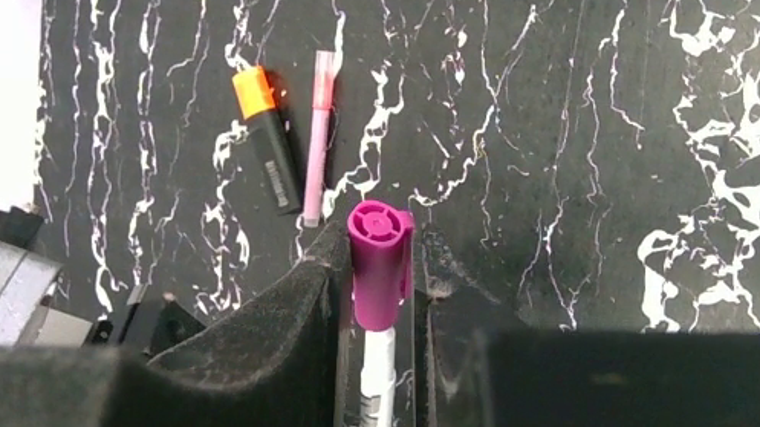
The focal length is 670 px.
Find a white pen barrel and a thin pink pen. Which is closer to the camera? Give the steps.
White pen barrel: pixel (376, 387), depth: about 19.1 cm
Thin pink pen: pixel (318, 136), depth: about 44.7 cm
Depths: 19.1 < 44.7
Closer to the camera: white pen barrel
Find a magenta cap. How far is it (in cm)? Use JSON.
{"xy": [378, 260], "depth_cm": 14.1}
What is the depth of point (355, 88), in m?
0.441
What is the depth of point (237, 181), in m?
0.499
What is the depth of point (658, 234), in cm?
34.9
